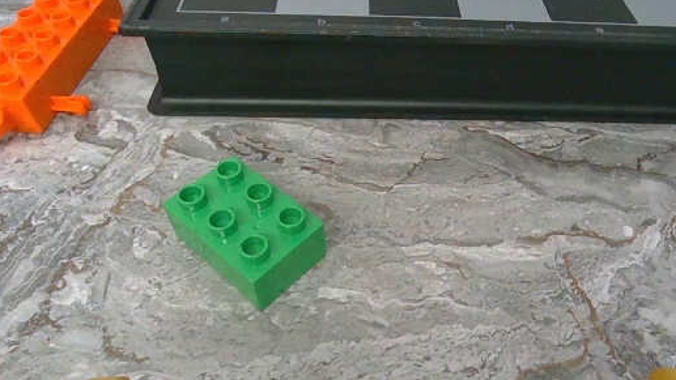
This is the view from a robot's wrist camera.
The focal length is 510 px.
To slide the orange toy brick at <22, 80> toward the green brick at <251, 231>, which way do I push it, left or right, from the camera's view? Right
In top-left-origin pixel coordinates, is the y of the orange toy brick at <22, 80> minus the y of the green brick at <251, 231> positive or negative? Negative
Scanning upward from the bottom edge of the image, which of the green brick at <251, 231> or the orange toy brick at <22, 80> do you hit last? The orange toy brick
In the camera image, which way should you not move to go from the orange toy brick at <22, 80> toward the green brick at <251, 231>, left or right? Left
